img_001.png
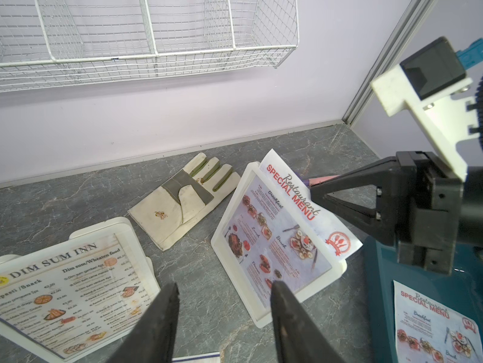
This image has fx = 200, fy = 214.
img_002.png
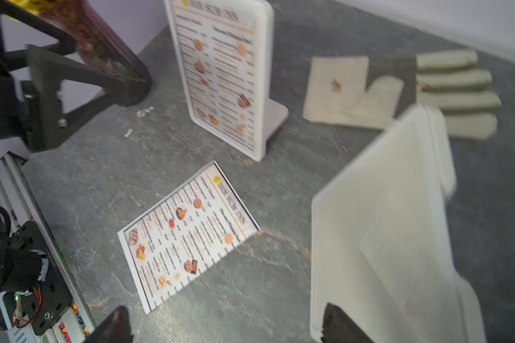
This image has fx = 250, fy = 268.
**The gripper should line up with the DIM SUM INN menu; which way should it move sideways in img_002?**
Left.

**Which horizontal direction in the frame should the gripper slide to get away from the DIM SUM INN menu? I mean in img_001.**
Right.

